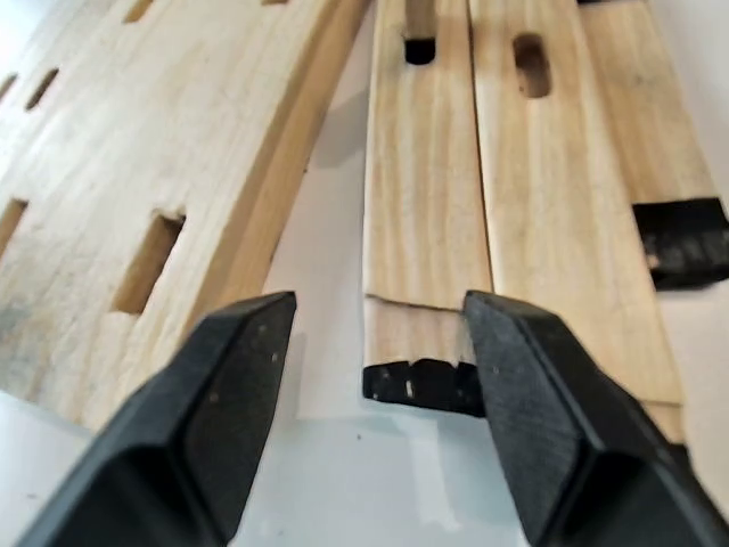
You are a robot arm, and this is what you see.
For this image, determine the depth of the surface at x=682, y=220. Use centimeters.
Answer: 10.2 cm
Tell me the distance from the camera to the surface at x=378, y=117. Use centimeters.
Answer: 12.8 cm
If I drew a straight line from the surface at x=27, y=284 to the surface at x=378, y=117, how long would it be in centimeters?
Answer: 13.6 cm
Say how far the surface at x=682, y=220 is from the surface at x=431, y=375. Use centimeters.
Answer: 8.7 cm
